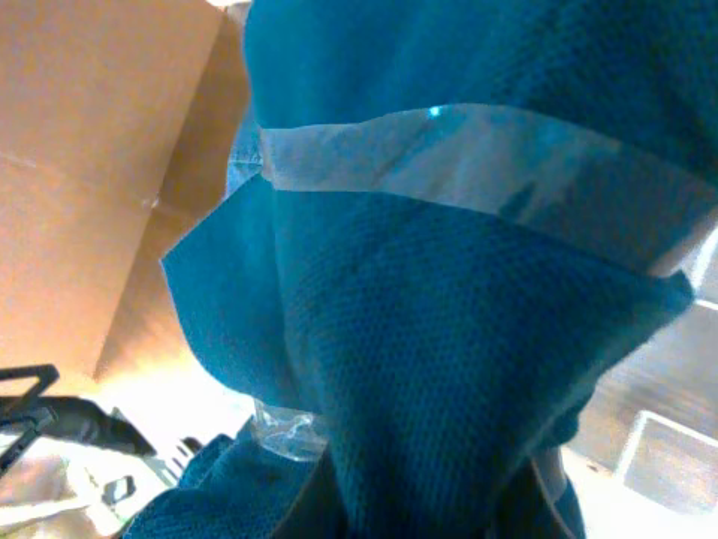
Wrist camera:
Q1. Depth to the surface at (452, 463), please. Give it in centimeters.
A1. About 7.1 centimetres from the camera.

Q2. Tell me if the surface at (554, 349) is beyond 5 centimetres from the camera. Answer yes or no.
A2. Yes.

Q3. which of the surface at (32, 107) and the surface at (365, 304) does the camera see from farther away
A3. Looks like the surface at (32, 107).

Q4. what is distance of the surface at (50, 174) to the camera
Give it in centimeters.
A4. It's about 88.3 centimetres away.

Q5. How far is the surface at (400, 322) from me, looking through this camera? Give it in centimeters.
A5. It's roughly 8.2 centimetres from the lens.

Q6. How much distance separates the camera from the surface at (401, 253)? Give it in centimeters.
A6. About 8.6 centimetres from the camera.

